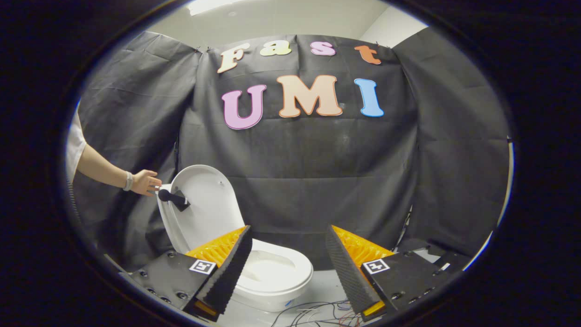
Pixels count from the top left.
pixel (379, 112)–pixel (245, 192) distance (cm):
95.2
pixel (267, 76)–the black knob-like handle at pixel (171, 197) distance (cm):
86.9
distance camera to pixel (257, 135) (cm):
82.0
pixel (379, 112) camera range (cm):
73.7
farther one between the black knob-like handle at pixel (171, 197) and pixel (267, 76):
pixel (267, 76)
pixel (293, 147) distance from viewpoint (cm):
80.6
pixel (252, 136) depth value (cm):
82.3
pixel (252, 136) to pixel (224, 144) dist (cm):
19.0
